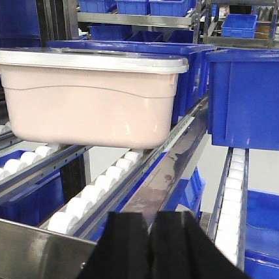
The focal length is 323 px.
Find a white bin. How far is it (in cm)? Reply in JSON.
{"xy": [86, 98], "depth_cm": 51.0}
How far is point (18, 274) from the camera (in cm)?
30.8
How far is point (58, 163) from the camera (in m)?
0.558
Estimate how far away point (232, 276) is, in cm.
7.9
